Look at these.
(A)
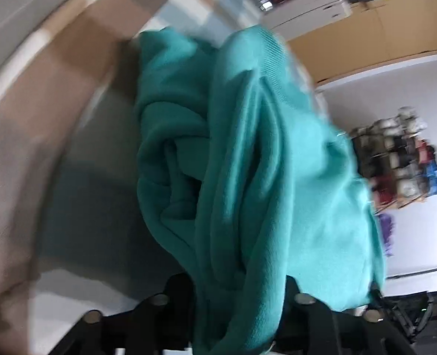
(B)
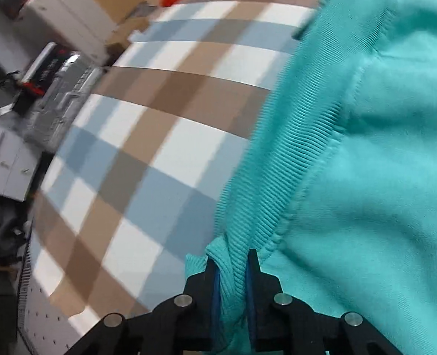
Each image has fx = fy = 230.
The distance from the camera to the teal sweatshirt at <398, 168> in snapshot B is 11 centimeters.
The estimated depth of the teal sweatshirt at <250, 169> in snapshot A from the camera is 10 centimeters.
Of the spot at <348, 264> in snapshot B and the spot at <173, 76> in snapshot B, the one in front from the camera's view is the spot at <348, 264> in snapshot B.
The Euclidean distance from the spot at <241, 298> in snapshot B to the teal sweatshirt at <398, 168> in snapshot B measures 13 centimeters.
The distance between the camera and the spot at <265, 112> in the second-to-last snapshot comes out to 11 centimeters.
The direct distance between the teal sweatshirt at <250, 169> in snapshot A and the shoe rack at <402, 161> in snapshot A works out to 157 centimeters.
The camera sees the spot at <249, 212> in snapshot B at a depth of 11 centimeters.
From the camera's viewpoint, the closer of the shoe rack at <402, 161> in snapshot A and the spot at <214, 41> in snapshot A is the spot at <214, 41> in snapshot A.
